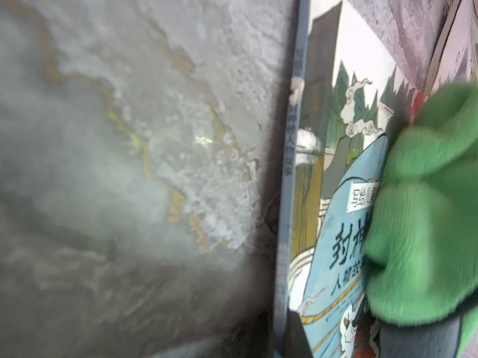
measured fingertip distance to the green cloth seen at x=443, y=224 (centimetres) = 9.9
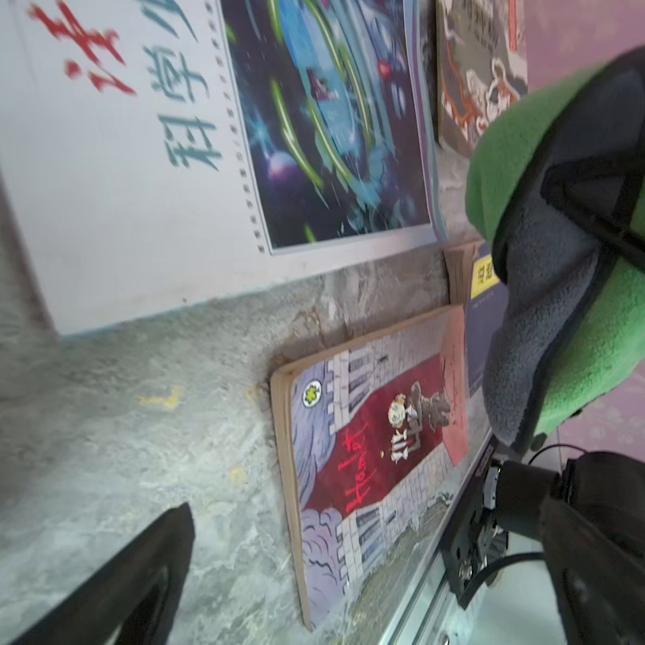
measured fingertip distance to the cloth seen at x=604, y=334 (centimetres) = 15.4
